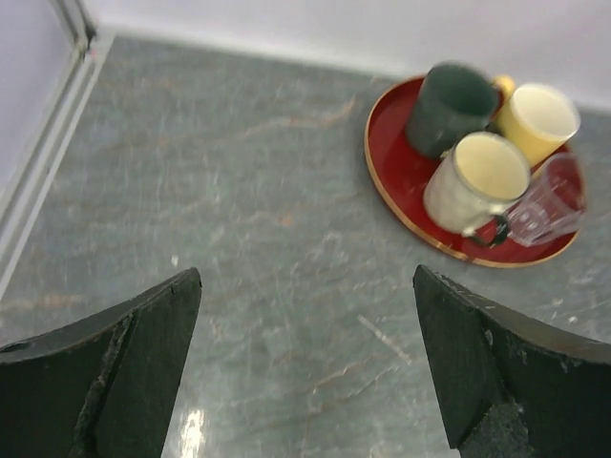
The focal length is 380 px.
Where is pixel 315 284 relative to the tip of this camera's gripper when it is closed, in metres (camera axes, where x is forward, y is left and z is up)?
(0.251, -0.007, -0.040)

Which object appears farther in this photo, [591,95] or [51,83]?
[591,95]

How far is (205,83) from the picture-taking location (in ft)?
1.65

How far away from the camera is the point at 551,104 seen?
17.03 inches

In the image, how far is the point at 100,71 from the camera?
48.6 centimetres

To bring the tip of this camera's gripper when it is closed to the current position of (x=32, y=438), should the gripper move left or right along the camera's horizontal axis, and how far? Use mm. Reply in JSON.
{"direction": "left", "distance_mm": 46}

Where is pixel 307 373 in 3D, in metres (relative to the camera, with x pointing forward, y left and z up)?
(0.359, 0.003, -0.138)

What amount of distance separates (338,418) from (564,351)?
0.32 metres

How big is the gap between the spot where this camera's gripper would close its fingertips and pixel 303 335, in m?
0.24

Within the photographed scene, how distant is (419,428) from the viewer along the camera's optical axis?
1.156ft

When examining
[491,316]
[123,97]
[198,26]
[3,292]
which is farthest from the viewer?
[198,26]

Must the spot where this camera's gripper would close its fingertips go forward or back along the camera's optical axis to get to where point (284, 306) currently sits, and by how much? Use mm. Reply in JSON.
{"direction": "forward", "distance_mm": 235}

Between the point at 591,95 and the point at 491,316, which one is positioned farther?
the point at 591,95

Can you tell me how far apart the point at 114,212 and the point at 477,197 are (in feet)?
1.26

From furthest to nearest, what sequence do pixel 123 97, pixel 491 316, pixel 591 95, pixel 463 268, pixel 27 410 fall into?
pixel 591 95
pixel 123 97
pixel 463 268
pixel 491 316
pixel 27 410

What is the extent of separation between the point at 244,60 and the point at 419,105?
0.844ft

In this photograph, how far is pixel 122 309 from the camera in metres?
0.10

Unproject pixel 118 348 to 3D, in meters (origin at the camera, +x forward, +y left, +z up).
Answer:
(0.087, 0.045, -0.028)

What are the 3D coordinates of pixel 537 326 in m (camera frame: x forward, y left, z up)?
(0.091, -0.056, -0.024)

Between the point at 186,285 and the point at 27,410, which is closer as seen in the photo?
the point at 27,410

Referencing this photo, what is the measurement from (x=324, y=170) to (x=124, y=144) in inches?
9.49

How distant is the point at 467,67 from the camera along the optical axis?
45.1 cm

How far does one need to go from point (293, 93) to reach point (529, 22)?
0.34m

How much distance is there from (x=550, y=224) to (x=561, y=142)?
0.09 meters

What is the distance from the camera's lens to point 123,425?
0.296 feet

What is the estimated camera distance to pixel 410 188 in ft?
1.54

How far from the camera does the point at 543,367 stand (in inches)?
2.63
